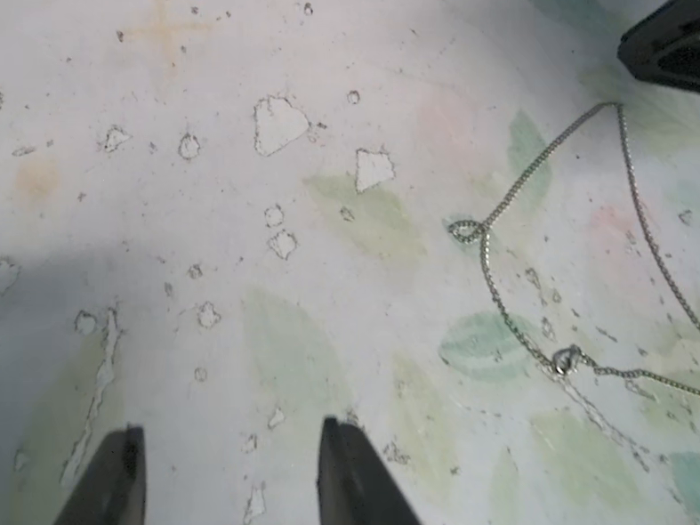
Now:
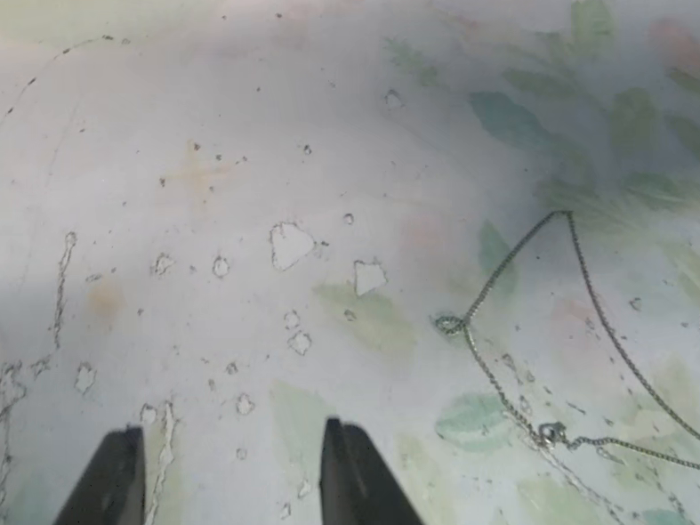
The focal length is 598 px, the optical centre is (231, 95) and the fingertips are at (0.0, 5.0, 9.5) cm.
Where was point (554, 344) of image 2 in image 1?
[587, 260]
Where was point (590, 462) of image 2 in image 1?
[616, 396]
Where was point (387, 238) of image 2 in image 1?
[399, 124]
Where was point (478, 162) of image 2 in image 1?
[516, 38]
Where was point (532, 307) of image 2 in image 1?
[565, 215]
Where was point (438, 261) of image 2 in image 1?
[459, 154]
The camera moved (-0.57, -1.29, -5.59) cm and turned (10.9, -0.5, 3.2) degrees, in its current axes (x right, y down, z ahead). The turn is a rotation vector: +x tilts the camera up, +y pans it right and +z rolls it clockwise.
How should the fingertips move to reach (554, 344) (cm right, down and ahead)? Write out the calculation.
Match in image 1: (587, 260)
Lens distortion: small
Without the rotation = (587, 260) rotated by (-10.9, 0.5, -3.2) degrees = (633, 369)
Parallax in x = 633 - 554 = 79 px
Pixels from centre = 633 - 231 = 402 px
Depth = (focal length · move right - pixels from centre · move ahead) / parallax = (598 · (-0.57) - 402 · (-5.59)) / 79 = (-340.86 - (-2247.18)) / 79 = 1906.32 / 79 = 24.1 cm
Right of the camera ≈ 13.0 cm
Down from the camera ≈ 9.4 cm
From the fingertips = (right, down, depth) - fingertips = (13.0, 9.4, 24.1) - (0.0, 5.0, 9.5) = (13.0, 4.4, 14.6) cm
Is that point where the fingertips would close? no
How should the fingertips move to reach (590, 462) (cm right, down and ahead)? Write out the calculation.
Match in image 1: (616, 396)
Lens distortion: small
Without the rotation = (616, 396) rotated by (-10.9, 0.5, -3.2) degrees = (694, 532)
Parallax in x = 694 - 590 = 104 px
Pixels from centre = 694 - 231 = 463 px
Depth = (focal length · move right - pixels from centre · move ahead) / parallax = (598 · (-0.57) - 463 · (-5.59)) / 104 = (-340.86 - (-2588.17)) / 104 = 2247.31 / 104 = 21.6 cm
Right of the camera ≈ 13.0 cm
Down from the camera ≈ 12.4 cm
From the fingertips = (right, down, depth) - fingertips = (13.0, 12.4, 21.6) - (0.0, 5.0, 9.5) = (13.0, 7.4, 12.1) cm
Is that point where the fingertips would close? no
